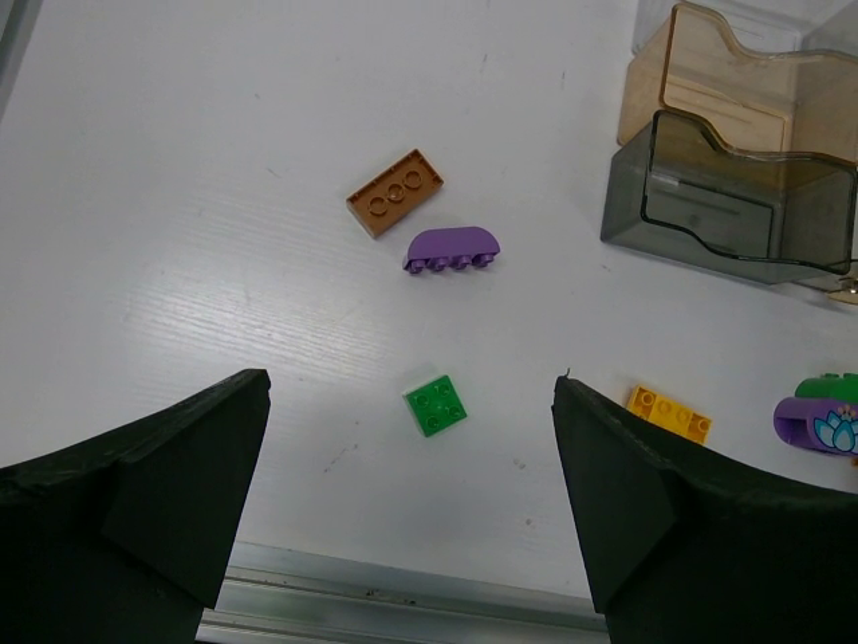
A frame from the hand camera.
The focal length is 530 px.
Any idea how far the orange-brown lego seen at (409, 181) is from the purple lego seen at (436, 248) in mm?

My estimate is 60 millimeters.

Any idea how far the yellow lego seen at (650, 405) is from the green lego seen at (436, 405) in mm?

My estimate is 156 millimeters.

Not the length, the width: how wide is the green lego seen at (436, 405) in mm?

My estimate is 32 millimeters.

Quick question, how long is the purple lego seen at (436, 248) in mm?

Roughly 61 millimeters at its longest.

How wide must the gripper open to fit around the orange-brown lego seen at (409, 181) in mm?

I'd estimate 33 millimeters.

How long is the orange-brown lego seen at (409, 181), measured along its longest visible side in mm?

I'd say 65 millimeters.

